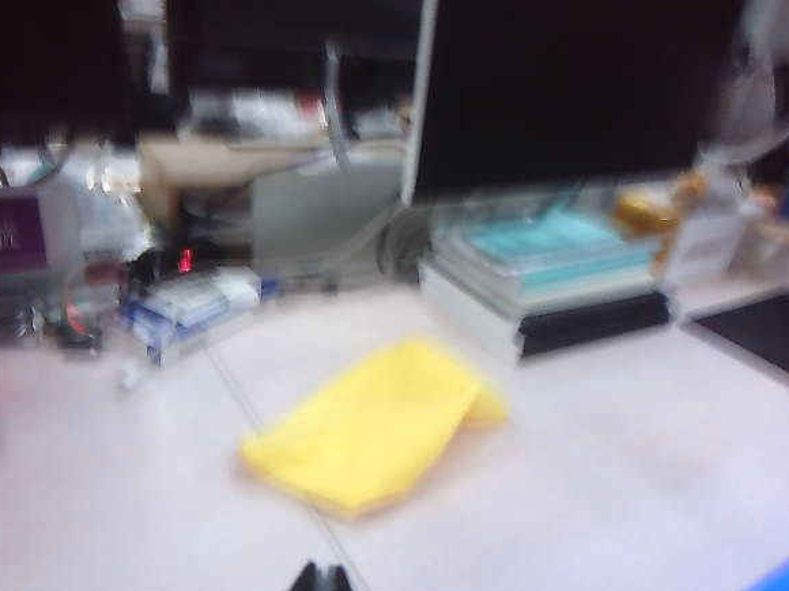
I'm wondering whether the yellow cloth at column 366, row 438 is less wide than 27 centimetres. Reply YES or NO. YES
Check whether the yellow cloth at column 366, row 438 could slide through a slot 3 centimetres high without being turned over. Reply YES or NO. NO
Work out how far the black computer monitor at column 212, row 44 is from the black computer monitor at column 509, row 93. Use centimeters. 41.1
